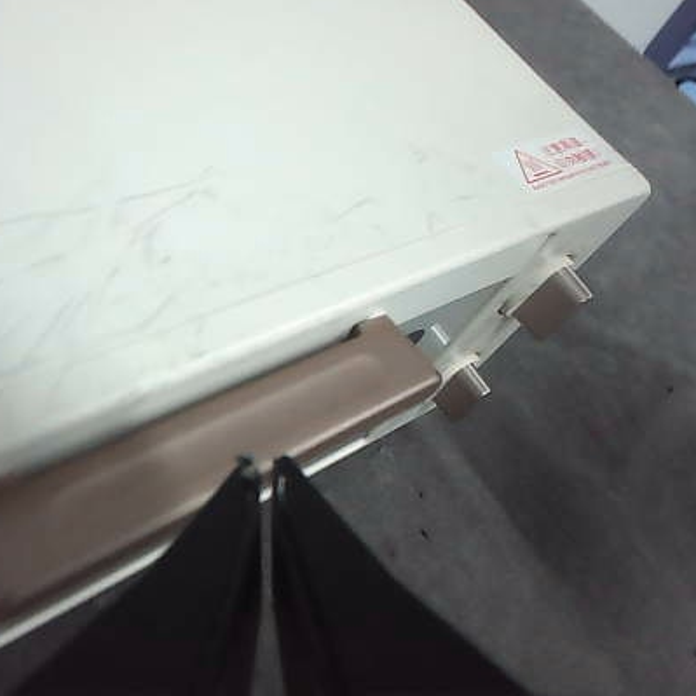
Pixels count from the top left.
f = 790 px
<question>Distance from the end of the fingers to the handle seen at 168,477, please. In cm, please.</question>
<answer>6.1</answer>
